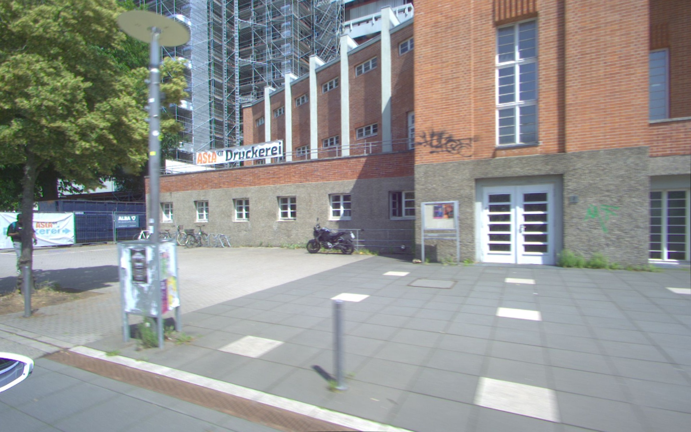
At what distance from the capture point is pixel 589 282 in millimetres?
7786

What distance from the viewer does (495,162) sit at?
10560mm

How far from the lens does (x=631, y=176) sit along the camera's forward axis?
9120 mm

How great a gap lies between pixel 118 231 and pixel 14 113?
64.3 ft

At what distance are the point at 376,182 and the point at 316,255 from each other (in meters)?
4.10

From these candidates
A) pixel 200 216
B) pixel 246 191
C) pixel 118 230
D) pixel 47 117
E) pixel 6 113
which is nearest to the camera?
pixel 47 117

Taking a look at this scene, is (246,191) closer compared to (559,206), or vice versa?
(559,206)

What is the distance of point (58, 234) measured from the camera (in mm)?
19719

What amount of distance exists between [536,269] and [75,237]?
2356 cm

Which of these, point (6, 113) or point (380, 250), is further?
point (380, 250)

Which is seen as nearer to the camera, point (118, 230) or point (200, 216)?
point (200, 216)

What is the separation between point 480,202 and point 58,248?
20.9 m

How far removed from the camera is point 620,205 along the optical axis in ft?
30.3

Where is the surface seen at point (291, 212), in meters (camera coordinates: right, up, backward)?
(-2.74, 0.48, -17.74)

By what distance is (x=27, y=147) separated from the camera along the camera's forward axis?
7.34 m

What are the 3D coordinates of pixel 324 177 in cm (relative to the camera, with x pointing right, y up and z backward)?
(-102, 204, -1654)

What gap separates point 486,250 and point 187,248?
13951 mm

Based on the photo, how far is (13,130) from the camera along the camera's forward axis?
5.85 meters

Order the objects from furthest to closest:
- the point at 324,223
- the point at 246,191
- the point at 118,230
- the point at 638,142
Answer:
the point at 118,230 > the point at 246,191 > the point at 324,223 > the point at 638,142

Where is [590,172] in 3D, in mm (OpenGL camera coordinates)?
(6581, 1297, -9518)

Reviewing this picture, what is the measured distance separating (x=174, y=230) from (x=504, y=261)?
59.7 feet

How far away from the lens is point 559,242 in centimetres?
1008

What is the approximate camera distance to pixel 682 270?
912 centimetres
